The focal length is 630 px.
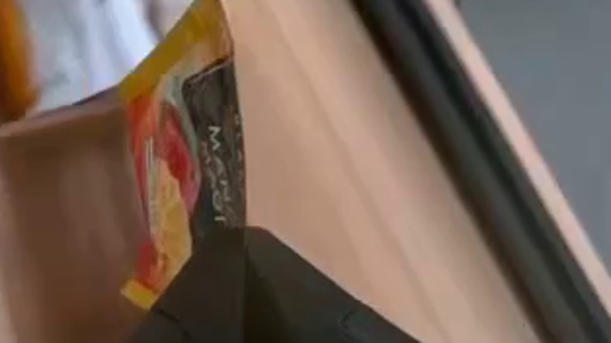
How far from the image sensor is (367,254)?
26.3 cm

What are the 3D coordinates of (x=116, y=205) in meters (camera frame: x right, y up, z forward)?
(-0.071, -0.013, 0.231)

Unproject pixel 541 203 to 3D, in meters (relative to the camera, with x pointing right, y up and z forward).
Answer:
(0.089, -0.012, 0.268)

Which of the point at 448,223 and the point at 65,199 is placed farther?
the point at 448,223

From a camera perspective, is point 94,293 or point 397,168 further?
point 397,168

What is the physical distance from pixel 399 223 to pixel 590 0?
1251 mm

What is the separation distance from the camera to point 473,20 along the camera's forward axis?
50.09 inches

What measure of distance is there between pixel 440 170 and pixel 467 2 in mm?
1077

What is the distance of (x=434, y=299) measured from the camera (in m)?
0.268

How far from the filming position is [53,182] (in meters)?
0.223

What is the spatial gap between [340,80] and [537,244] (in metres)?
0.099

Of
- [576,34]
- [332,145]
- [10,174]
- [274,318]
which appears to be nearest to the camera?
[274,318]

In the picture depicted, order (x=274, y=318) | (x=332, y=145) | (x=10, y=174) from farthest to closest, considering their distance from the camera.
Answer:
(x=332, y=145), (x=10, y=174), (x=274, y=318)

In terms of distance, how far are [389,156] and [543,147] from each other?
1.087 meters

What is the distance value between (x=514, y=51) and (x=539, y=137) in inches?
6.63

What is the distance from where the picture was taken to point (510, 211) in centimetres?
26.7

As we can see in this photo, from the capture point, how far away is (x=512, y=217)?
26.7 centimetres

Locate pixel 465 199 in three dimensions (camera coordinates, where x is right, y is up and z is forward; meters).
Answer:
(0.063, -0.011, 0.276)

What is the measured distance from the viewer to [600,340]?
26.9 cm

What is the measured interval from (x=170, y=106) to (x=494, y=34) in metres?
1.238

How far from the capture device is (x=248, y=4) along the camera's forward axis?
26.2cm

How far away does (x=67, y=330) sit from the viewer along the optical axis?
21.9 centimetres

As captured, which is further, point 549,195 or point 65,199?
point 549,195
